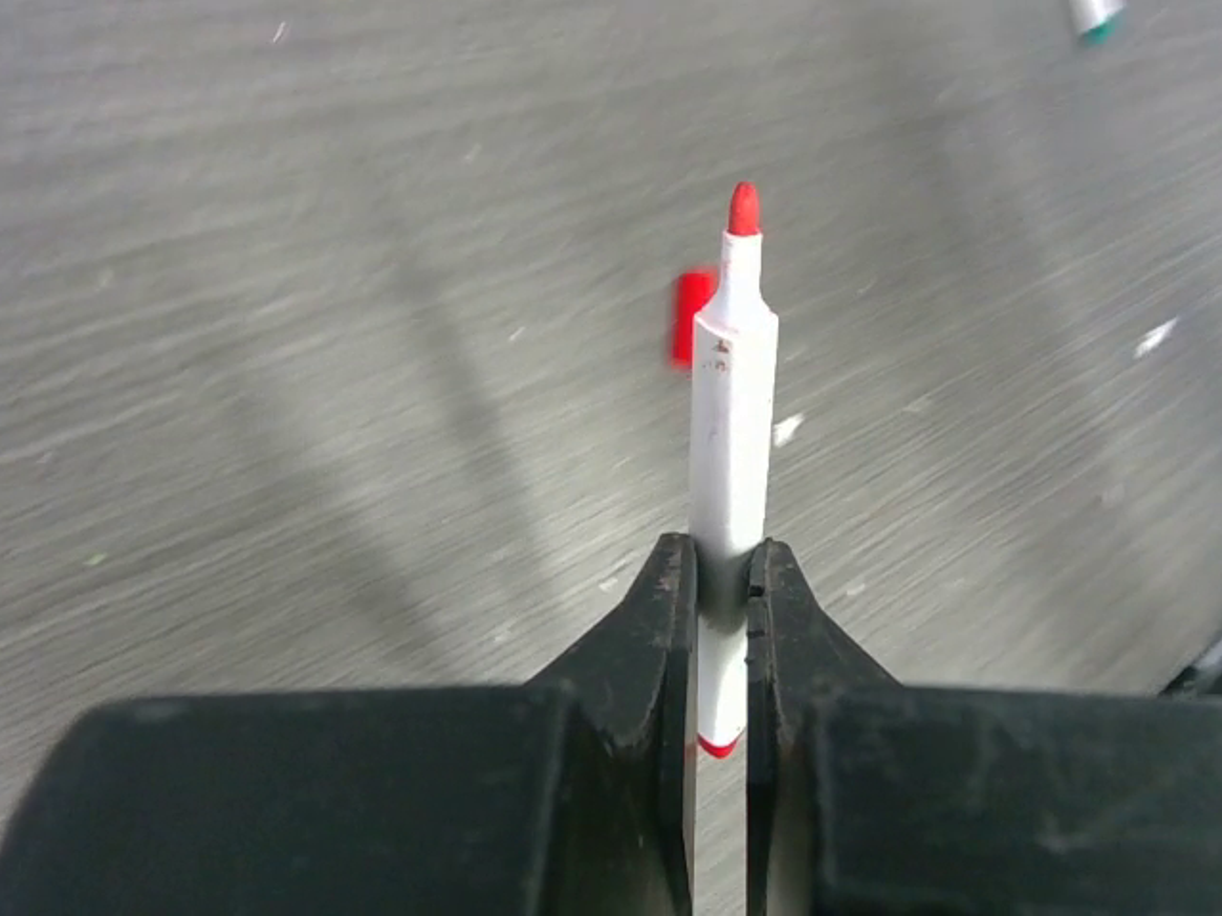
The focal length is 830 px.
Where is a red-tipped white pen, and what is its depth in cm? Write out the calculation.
Position in the image: (735, 324)
Edges: (691, 468), (768, 472)
Span in pixels = sqrt((768 - 691)**2 + (472 - 468)**2) = 77 px
Physical span ~ 1.2 cm
Distance from the camera = focal length * physical span / span in pixels = 830 * 1.2 / 77 = 12.9 cm
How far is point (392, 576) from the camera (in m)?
0.216
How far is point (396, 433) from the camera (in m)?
0.219
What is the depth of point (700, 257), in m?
0.274
